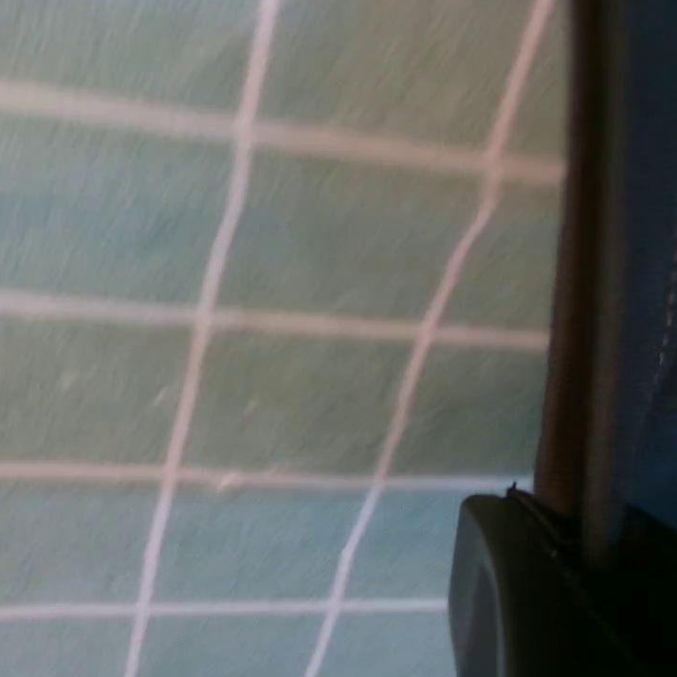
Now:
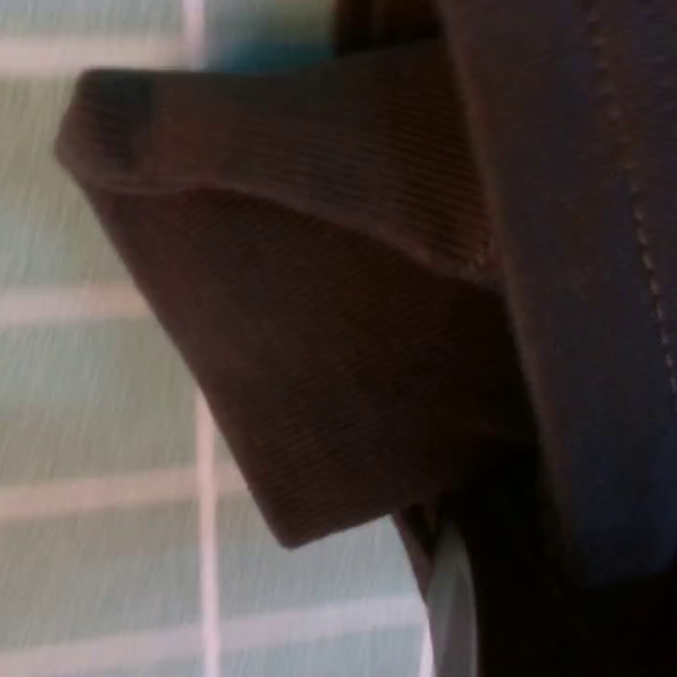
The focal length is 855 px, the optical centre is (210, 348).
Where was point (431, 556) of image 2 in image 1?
on the gripper
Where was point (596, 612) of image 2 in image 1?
on the gripper
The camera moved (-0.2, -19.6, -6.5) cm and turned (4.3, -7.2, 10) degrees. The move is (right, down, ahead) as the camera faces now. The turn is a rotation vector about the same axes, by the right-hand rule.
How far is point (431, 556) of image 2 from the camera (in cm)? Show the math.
Same point in image 1: it moves with the camera, so can't triangulate
Depth ≈ 11.9 cm
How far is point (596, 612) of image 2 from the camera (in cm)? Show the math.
Same point in image 1: it moves with the camera, so can't triangulate
Depth ≈ 9.5 cm
